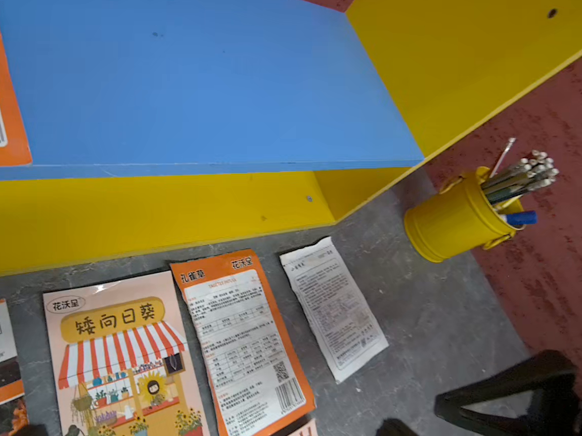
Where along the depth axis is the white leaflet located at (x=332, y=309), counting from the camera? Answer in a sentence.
Seen from the camera, the white leaflet located at (x=332, y=309) lies at a depth of 0.423 m.
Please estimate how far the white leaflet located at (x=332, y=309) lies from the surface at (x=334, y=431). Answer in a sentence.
distance from the white leaflet located at (x=332, y=309) to the surface at (x=334, y=431) is roughly 0.123 m
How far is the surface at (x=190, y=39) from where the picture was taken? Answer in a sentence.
The surface at (x=190, y=39) has a depth from the camera of 0.264 m.
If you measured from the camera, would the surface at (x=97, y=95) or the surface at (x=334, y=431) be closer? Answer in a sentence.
Of the surface at (x=97, y=95) and the surface at (x=334, y=431), nearest the camera position is the surface at (x=97, y=95).
